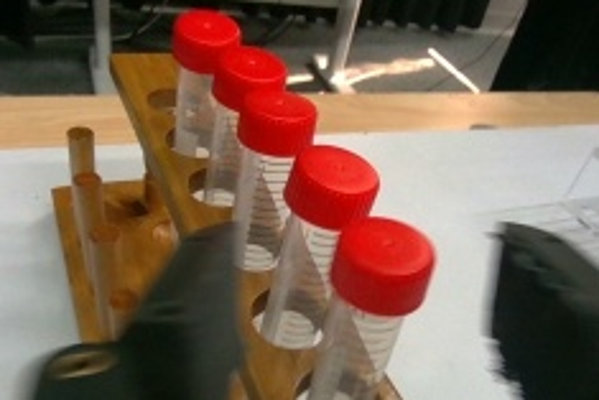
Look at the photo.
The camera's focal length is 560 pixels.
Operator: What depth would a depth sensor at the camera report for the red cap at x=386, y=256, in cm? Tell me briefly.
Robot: Approximately 10.8 cm.
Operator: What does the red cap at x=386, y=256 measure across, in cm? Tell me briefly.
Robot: 1.8 cm wide.
